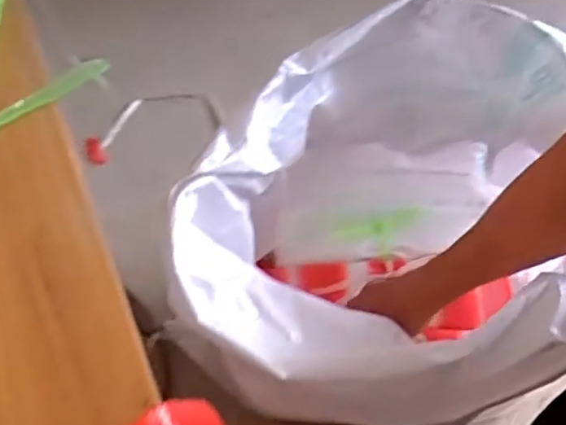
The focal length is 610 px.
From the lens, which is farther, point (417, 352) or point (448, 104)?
point (448, 104)

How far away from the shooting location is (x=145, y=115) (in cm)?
91.3

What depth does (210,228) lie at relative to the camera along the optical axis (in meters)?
0.52

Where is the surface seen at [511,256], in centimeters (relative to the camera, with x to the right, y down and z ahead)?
(18.6, 3.6, 50.8)

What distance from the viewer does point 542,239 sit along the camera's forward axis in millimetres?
488

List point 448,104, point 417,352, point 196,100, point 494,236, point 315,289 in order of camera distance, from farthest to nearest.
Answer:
1. point 196,100
2. point 315,289
3. point 448,104
4. point 494,236
5. point 417,352

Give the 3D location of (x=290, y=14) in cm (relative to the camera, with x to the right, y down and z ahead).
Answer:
(1.2, -34.8, 108.2)

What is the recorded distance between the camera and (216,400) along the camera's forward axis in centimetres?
74.9

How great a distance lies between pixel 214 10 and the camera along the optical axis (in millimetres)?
1016

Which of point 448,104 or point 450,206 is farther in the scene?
point 450,206

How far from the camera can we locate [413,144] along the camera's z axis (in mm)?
627

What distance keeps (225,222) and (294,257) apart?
0.949 feet

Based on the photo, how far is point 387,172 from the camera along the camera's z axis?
75.3 cm

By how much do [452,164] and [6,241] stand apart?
1.789 feet

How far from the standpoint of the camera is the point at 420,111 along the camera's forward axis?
597 mm

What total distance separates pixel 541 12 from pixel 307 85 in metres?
0.63

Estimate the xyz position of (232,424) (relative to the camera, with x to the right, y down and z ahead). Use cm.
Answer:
(-6.1, 25.5, 73.2)

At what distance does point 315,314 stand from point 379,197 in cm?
31.2

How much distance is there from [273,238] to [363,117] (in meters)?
0.24

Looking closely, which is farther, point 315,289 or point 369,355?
point 315,289

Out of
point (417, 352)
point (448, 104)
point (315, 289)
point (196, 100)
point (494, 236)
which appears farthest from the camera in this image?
point (196, 100)

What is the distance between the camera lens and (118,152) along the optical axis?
2.934 feet

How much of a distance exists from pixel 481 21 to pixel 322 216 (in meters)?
0.34
